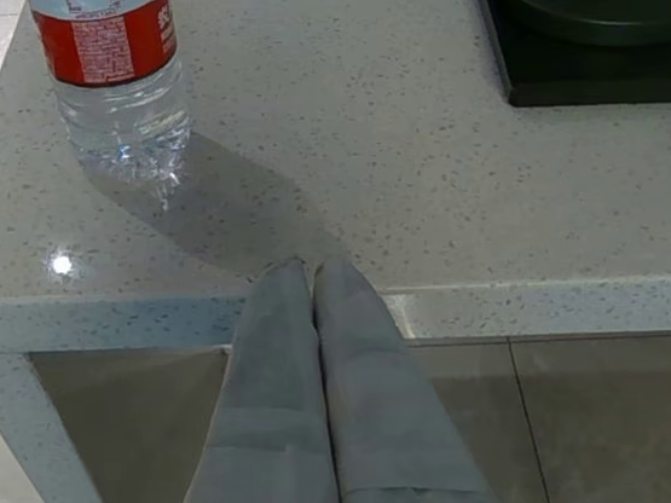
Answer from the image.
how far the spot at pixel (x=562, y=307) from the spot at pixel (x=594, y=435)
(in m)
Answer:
Approximately 1.054 m.
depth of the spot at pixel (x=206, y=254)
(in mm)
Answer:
Approximately 372 mm.
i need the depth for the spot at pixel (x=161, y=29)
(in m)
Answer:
Approximately 0.359 m.
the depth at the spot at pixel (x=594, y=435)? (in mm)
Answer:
Approximately 1337 mm.
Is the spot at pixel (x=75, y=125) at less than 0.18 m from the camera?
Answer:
Nope.
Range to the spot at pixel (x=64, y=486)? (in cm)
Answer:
Approximately 48.3 cm.
